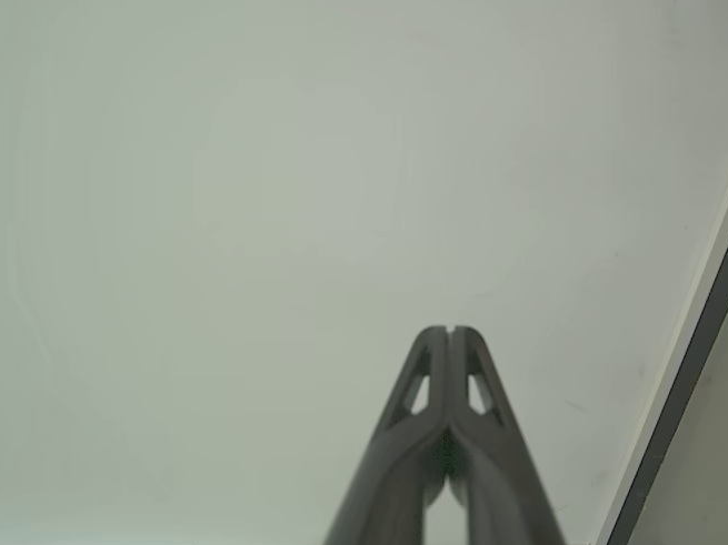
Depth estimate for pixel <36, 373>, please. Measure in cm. 87.9 cm from the camera.
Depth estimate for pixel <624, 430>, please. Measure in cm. 86.9 cm from the camera.
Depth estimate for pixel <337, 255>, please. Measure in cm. 74.8 cm from the camera.
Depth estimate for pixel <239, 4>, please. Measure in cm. 61.3 cm from the camera.
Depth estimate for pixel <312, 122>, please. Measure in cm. 66.6 cm from the camera.
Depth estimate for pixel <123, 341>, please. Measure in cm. 84.0 cm from the camera.
